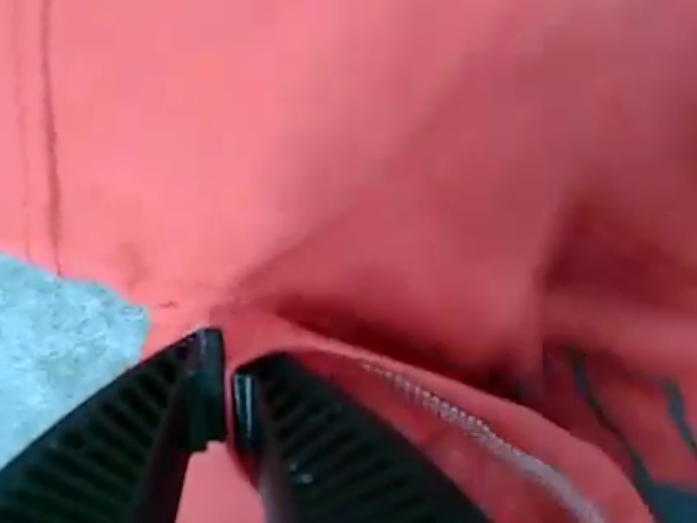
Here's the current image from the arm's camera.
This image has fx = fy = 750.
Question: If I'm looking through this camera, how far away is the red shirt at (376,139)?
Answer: 0.149 meters

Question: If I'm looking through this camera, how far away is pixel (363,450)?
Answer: 0.100 meters

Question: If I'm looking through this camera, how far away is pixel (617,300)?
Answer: 0.165 meters

